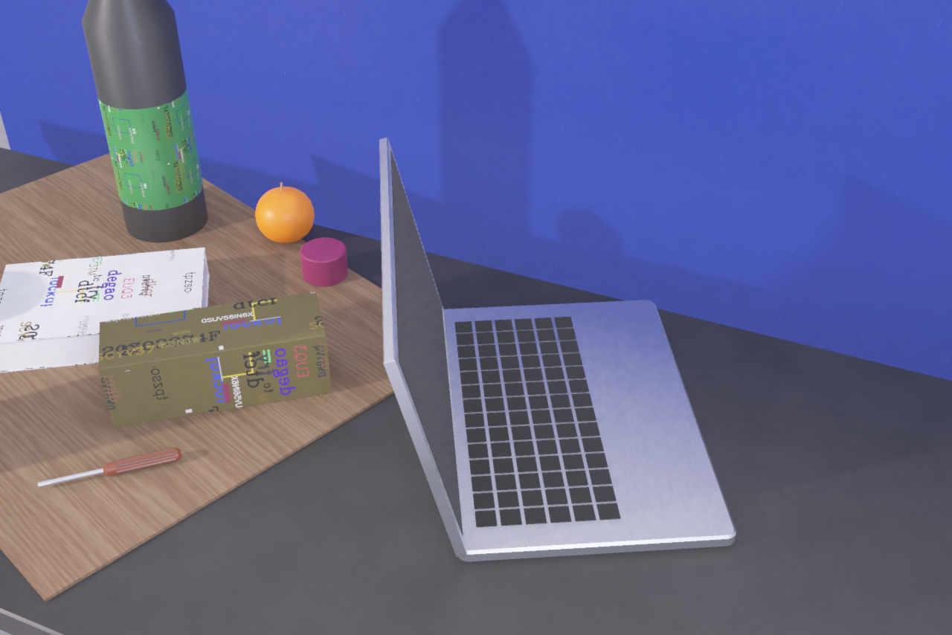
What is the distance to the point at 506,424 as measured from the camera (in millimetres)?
951

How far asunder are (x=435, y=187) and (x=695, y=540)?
0.777 meters

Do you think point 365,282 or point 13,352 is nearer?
point 13,352

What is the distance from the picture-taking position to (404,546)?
0.858 meters

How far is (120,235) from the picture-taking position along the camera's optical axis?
1.213 meters

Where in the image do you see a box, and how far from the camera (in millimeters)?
(213,358), 946 millimeters

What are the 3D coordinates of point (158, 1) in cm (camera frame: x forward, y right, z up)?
(108.2, -30.5, 30.3)

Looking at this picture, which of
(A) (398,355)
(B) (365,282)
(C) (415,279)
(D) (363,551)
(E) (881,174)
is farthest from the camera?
(E) (881,174)

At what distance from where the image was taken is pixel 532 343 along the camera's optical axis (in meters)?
1.042

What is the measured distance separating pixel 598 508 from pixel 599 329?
0.764ft

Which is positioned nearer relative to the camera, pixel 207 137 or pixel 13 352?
pixel 13 352

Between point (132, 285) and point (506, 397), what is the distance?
381 mm

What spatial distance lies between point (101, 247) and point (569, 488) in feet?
1.956

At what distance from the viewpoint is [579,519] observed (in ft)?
2.830

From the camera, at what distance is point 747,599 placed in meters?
0.816

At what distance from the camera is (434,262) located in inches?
46.28

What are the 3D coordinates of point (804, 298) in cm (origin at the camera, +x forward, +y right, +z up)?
(137.0, 39.9, 2.3)

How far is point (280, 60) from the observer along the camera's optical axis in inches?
59.13

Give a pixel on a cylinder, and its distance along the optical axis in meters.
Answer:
(323,262), 1.115 meters
